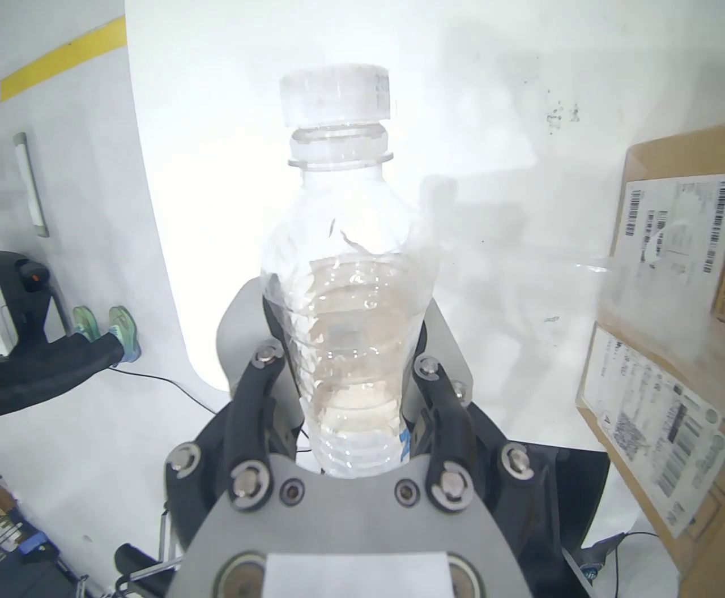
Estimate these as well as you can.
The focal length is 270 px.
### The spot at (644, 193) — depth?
It's 179 millimeters away.

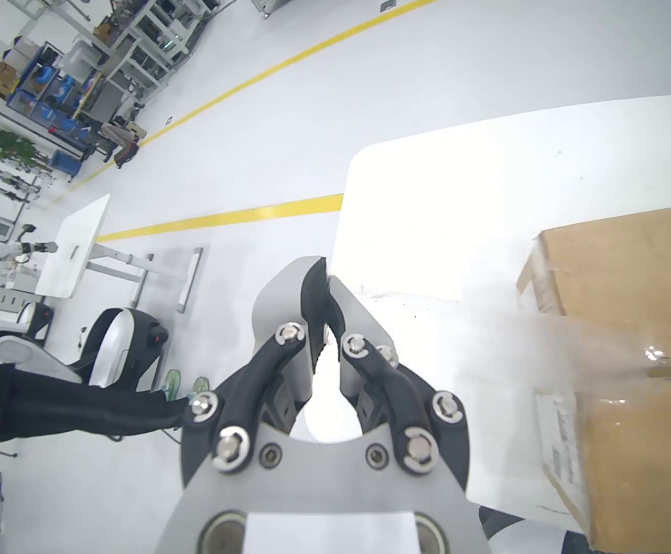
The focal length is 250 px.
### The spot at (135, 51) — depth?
It's 3232 millimeters away.

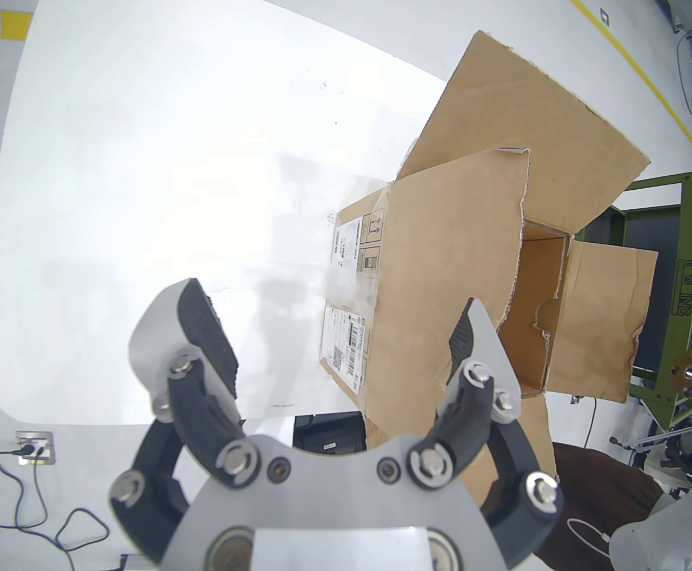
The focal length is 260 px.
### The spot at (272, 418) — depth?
It's 394 millimeters away.

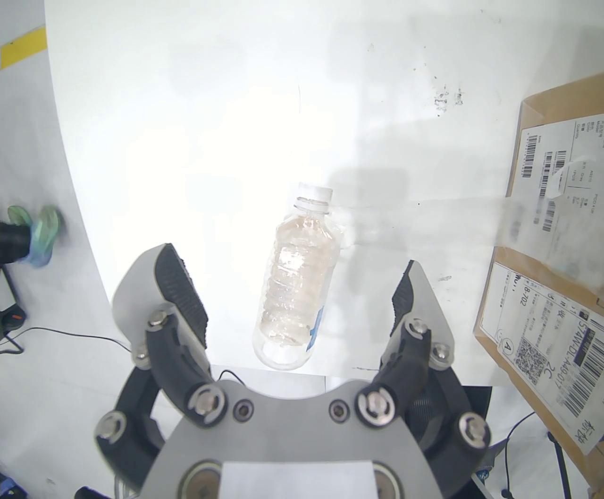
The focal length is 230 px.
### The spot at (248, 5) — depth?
It's 181 millimeters away.

